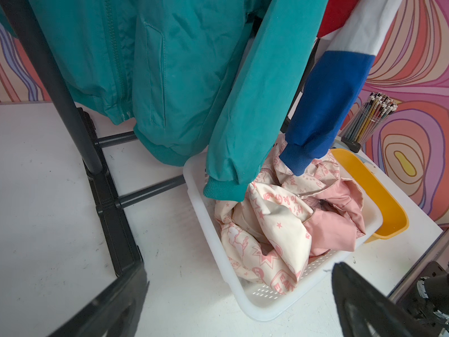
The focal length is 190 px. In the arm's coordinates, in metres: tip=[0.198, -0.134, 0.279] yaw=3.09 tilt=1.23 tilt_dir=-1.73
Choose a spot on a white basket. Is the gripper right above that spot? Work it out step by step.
White basket: at (260, 302)
Where the gripper would land: (187, 326)
Gap right in the picture ~ 0.080 m
Gap up in the picture ~ 0.015 m
Picture right, in the arm's axes = (cos(yaw), sin(yaw)) = (cos(3.09), sin(3.09)) = (-0.999, 0.052)
Picture up, in the arm's axes = (-sin(yaw), cos(yaw)) = (-0.052, -0.999)
Move = gap right * picture right + gap up * picture up = 0.080 * (-0.999, 0.052) + 0.015 * (-0.052, -0.999) = (-0.081, -0.011) m
Goal = tip + move = (0.198, -0.134) + (-0.081, -0.011) = (0.117, -0.145) m
Length of the move = sqrt((-0.081)**2 + (-0.011)**2) = 0.082 m
Lined up (within 0.02 m)? 0.082 >= 0.02, so no
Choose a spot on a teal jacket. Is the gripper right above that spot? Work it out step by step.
Teal jacket: at (148, 57)
Where the gripper would land: (187, 326)
Gap right in the picture ~ -0.100 m
Gap up in the picture ~ 0.199 m
Picture right, in the arm's axes = (cos(yaw), sin(yaw)) = (cos(3.09), sin(3.09)) = (-0.999, 0.052)
Picture up, in the arm's axes = (-sin(yaw), cos(yaw)) = (-0.052, -0.999)
Move = gap right * picture right + gap up * picture up = -0.100 * (-0.999, 0.052) + 0.199 * (-0.052, -0.999) = (0.090, -0.204) m
Goal = tip + move = (0.198, -0.134) + (0.090, -0.204) = (0.288, -0.338) m
Length of the move = sqrt(0.090**2 + (-0.204)**2) = 0.223 m
Lined up (within 0.02 m)? 0.223 >= 0.02, so no
